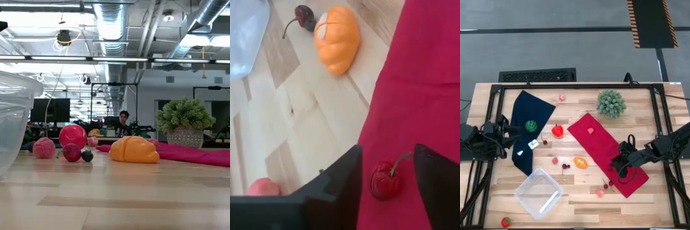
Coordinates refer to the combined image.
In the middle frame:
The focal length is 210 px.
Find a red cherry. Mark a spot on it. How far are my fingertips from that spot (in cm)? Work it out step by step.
Where the fingertips would meet: at (389, 151), depth ≈ 10.9 cm
Red cherry: at (383, 181), depth ≈ 13.7 cm
Forward = object depth - fingertip depth = 13.7 - 10.9 = 2.8 cm
Right of the fingertips ≈ -0.1 cm
Down from the fingertips ≈ 2.4 cm
Total distance = sqrt(forward^2 + right^2 + down^2) = sqrt(2.8^2 + (-0.1)^2 + 2.4^2) = 3.7 cm
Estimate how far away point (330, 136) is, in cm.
18.9
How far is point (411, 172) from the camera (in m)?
0.138
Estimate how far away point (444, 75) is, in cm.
14.6
